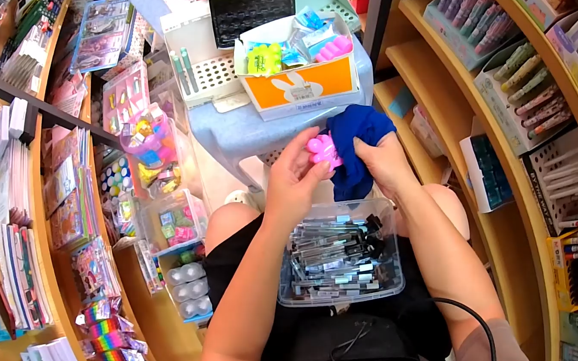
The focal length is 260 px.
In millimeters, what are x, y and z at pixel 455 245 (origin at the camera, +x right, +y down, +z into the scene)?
(201, 80, 268)

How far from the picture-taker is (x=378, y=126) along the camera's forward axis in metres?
0.318

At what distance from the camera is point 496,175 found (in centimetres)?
47.4

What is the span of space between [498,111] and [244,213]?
46.2 cm

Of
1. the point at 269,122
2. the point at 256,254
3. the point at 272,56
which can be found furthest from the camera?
the point at 269,122

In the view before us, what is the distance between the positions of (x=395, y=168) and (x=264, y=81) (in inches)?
8.26

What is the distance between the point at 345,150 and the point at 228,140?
0.228 metres

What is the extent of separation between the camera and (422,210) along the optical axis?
0.291 metres

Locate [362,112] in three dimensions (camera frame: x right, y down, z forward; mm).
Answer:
(95, -89, 328)

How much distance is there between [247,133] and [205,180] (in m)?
0.550

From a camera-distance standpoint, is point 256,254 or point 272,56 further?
point 272,56

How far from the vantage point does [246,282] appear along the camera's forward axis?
30.9cm

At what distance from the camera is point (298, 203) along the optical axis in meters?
0.318

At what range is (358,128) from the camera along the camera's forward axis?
0.326m

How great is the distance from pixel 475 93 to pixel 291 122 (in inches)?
13.64

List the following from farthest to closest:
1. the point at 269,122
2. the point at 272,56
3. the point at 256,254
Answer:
1. the point at 269,122
2. the point at 272,56
3. the point at 256,254

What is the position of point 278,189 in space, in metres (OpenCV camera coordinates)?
(-0.013, 0.011, 0.325)

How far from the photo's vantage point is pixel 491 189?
0.459 metres

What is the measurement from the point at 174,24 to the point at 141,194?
2.065 ft

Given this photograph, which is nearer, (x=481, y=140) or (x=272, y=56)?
(x=272, y=56)

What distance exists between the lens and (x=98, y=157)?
2.926ft

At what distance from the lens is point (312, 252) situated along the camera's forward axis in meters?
0.435
